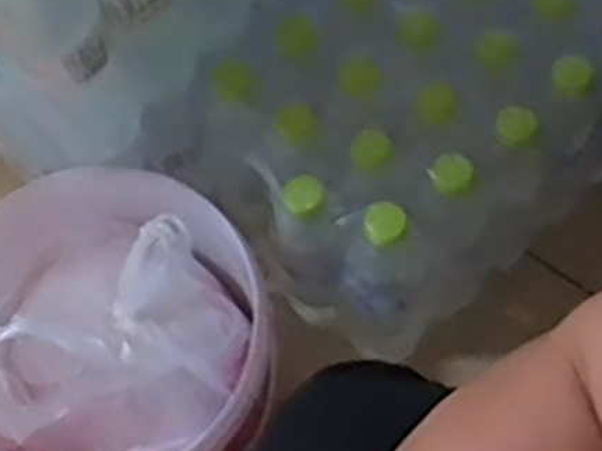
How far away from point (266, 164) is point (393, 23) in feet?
0.564

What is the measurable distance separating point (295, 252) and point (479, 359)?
227mm

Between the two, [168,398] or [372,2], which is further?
[372,2]

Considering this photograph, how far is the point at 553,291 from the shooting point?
3.202ft

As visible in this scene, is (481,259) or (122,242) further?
(481,259)

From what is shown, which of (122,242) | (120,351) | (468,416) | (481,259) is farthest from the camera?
(481,259)

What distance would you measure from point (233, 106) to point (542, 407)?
0.490m

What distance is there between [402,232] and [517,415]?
0.373 m

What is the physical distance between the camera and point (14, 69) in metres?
0.730

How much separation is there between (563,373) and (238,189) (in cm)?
54.0

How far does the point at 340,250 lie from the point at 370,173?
0.206 feet

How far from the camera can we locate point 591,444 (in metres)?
0.418

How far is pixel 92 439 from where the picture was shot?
2.628 feet

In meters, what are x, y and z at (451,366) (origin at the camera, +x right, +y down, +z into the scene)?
(0.133, 0.124, 0.955)

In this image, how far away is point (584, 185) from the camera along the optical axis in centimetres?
99.2

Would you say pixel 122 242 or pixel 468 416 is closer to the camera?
pixel 468 416

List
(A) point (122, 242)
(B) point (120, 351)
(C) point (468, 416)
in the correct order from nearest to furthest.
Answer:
(C) point (468, 416) < (B) point (120, 351) < (A) point (122, 242)

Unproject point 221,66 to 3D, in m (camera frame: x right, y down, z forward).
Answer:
(-0.062, -0.124, 0.837)

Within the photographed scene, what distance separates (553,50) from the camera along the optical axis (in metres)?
0.854

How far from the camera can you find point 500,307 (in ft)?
3.191

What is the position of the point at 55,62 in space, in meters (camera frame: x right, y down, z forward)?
(-0.156, -0.104, 0.683)

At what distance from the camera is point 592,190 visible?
38.07 inches

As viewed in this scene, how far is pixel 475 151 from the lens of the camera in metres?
0.799
